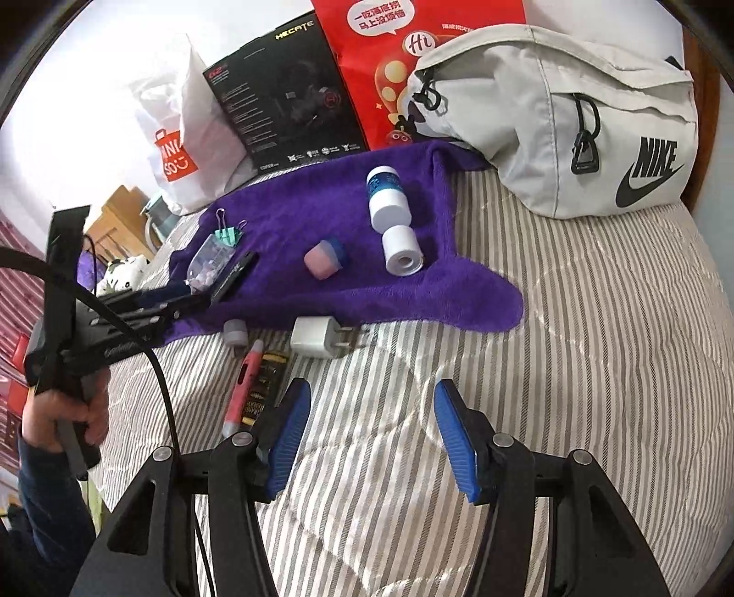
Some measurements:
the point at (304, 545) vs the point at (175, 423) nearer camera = point at (304, 545)
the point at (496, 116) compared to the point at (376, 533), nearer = point at (376, 533)
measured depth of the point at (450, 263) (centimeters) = 17.5
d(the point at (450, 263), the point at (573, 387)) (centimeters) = 11.9
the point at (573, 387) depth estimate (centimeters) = 14.8
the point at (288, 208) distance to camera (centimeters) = 33.7
